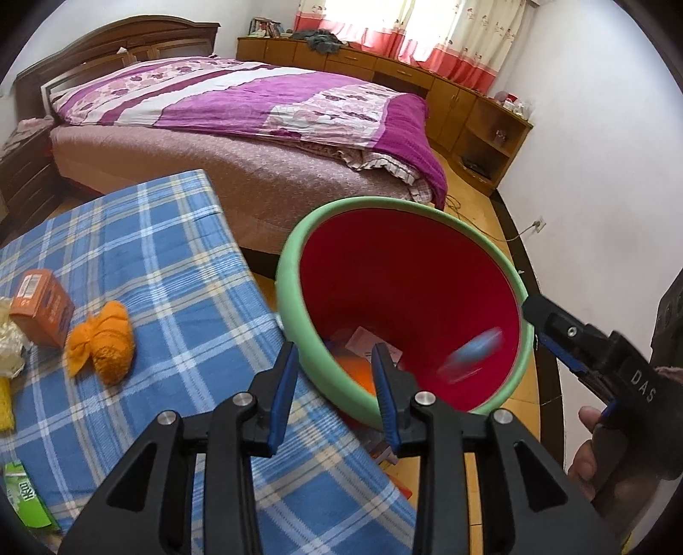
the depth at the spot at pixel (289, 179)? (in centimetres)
56.5 cm
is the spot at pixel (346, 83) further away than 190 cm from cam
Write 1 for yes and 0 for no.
0
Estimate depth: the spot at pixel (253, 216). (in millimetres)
634 mm
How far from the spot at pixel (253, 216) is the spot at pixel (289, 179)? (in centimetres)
14.3 cm
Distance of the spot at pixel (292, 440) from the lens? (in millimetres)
141 mm
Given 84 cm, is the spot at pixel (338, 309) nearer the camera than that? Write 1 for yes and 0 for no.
1
